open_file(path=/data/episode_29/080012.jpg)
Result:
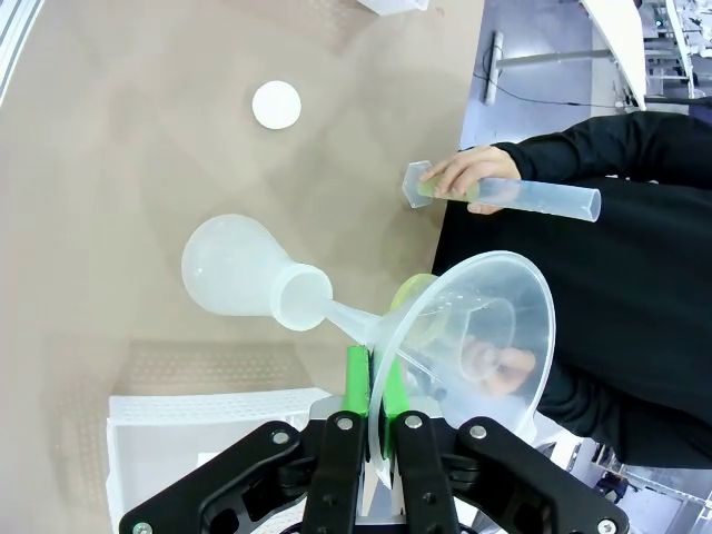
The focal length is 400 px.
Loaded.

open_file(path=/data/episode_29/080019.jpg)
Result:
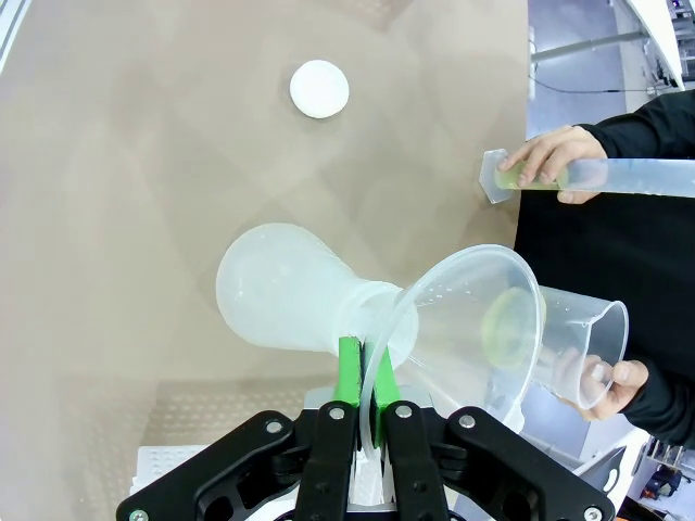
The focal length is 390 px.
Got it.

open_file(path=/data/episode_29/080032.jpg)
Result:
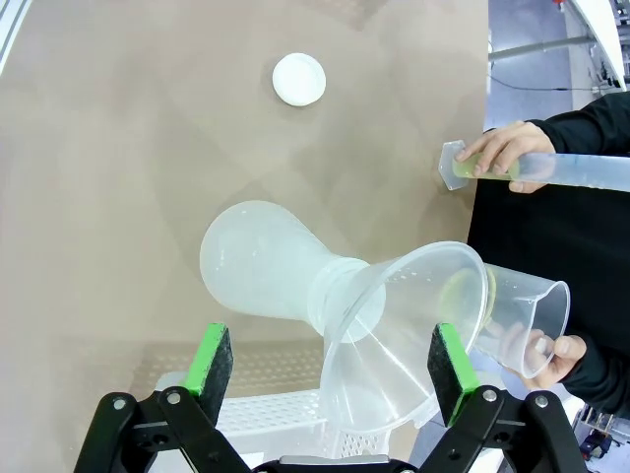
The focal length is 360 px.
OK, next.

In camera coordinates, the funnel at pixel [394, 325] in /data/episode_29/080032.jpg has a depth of 173 mm.
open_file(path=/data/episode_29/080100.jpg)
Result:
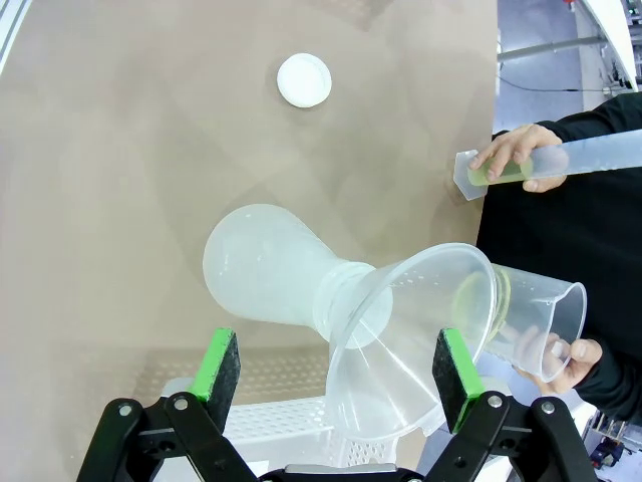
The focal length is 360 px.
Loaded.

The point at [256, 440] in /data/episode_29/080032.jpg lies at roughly 361 mm from the camera.
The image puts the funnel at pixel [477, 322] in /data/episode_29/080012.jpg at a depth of 187 mm.
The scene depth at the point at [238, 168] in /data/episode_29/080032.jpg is 319 mm.
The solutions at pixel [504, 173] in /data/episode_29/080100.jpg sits 360 mm from the camera.
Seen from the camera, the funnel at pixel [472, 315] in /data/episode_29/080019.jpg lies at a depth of 167 mm.
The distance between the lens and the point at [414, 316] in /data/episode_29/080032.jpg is 170 mm.
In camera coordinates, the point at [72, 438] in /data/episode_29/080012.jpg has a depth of 322 mm.
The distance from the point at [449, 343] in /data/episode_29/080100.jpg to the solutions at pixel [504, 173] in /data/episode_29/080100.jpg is 309 mm.
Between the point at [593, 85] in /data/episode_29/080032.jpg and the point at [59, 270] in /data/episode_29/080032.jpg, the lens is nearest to the point at [59, 270] in /data/episode_29/080032.jpg.
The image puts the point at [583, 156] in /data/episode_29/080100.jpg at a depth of 272 mm.
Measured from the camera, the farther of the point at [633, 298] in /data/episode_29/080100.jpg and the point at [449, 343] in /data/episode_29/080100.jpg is the point at [633, 298] in /data/episode_29/080100.jpg.
